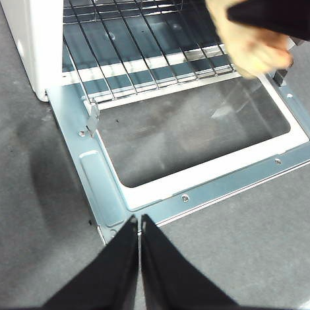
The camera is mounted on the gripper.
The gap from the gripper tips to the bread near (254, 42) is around 21.9 cm.
